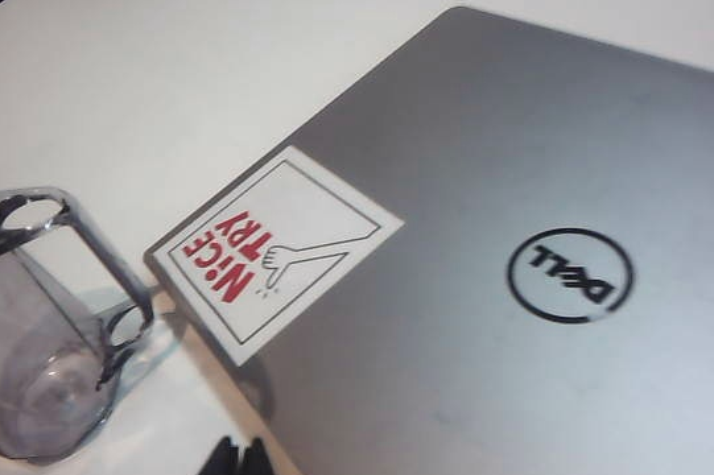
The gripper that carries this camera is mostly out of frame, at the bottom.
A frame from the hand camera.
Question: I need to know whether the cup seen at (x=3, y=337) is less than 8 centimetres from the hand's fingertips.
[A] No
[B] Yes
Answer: A

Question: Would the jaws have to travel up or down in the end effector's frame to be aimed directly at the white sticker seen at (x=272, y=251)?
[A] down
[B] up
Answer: A

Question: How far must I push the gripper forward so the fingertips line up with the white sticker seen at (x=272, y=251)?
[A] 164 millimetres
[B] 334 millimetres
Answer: A

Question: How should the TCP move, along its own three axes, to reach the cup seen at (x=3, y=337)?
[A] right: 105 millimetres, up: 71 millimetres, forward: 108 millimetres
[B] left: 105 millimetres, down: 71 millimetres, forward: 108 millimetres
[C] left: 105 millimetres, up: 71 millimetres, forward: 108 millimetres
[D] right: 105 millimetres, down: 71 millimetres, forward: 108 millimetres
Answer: B

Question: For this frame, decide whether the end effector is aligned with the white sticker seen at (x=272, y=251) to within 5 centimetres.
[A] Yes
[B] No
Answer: B

